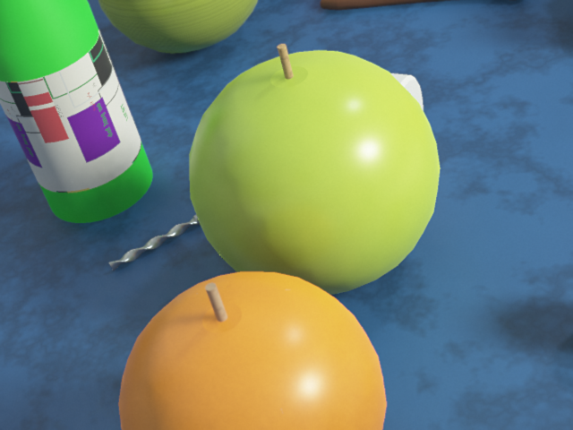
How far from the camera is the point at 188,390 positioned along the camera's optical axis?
217 millimetres

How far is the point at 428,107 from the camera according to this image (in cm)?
37.9

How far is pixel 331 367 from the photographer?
0.221 meters

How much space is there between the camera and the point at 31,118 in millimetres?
341

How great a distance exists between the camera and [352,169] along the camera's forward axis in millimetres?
266

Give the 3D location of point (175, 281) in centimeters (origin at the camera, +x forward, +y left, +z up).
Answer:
(33.3, 3.8, -2.3)

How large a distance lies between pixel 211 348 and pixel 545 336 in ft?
0.357

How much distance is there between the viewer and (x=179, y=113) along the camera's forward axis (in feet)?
1.364

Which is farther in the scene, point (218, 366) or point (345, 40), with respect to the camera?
point (345, 40)

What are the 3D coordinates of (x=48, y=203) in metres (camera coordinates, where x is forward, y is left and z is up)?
(0.378, 0.092, 0.004)

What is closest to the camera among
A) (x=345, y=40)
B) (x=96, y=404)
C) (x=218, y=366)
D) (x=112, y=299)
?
(x=218, y=366)

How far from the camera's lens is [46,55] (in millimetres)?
326

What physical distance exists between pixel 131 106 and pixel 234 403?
0.789 feet

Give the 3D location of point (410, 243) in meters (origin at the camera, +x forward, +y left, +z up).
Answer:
(0.288, -0.036, -0.008)

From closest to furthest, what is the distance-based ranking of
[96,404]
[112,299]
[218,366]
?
1. [218,366]
2. [96,404]
3. [112,299]

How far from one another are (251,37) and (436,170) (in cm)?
18.7

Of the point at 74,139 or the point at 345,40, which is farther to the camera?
the point at 345,40

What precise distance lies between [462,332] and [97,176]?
0.148 metres

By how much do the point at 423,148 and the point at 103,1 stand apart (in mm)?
203

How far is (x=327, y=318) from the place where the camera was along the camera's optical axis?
0.753ft

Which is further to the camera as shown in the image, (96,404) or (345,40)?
(345,40)

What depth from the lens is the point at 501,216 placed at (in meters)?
0.323

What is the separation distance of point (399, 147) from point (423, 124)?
0.057ft
